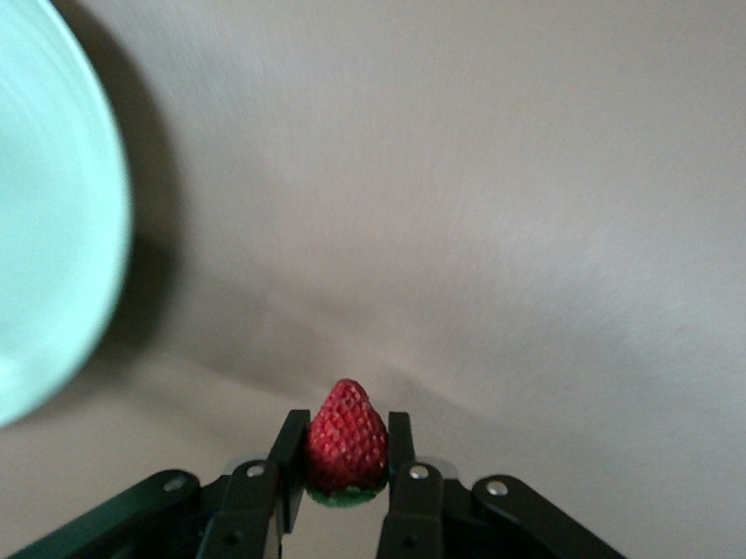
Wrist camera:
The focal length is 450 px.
the strawberry end-to-end length ... 39 millimetres
the strawberry z-depth ... 138 millimetres
true width of the strawberry ... 26 millimetres
